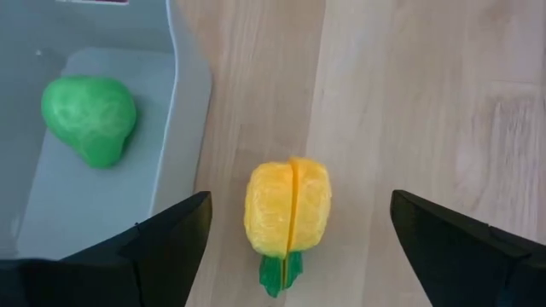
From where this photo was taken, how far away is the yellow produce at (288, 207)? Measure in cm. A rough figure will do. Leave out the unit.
14
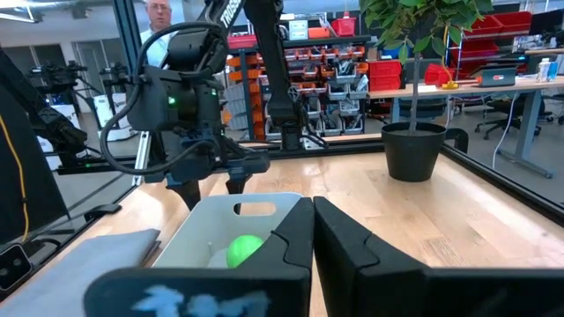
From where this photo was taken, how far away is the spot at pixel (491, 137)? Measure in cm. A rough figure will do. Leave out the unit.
321
